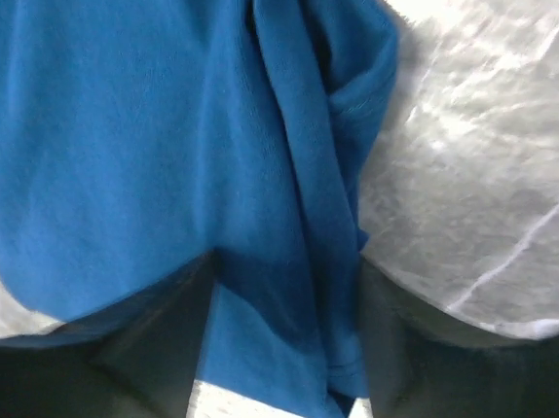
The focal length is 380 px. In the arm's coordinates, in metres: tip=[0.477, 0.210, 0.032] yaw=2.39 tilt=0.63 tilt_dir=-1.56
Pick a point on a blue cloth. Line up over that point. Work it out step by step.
Blue cloth: pixel (165, 121)
Spot straight below the gripper: (281, 259)
Offset right in the picture ≈ -0.044 m
Offset up in the picture ≈ 0.050 m
Picture right, in the arm's axes = (cos(yaw), sin(yaw)) = (cos(2.39), sin(2.39)) = (-0.731, 0.683)
Picture up, in the arm's axes = (-sin(yaw), cos(yaw)) = (-0.683, -0.731)
Move = offset right × picture right + offset up × picture up = -0.044 × (-0.731, 0.683) + 0.050 × (-0.683, -0.731) = (-0.002, -0.067) m
Goal = tip + move = (0.477, 0.210) + (-0.002, -0.067) = (0.475, 0.143) m
Distance to move = √((-0.002)² + (-0.067)²) = 0.067 m
Lined up before the move (within 0.02 m)? 0.067 ≥ 0.02, so no
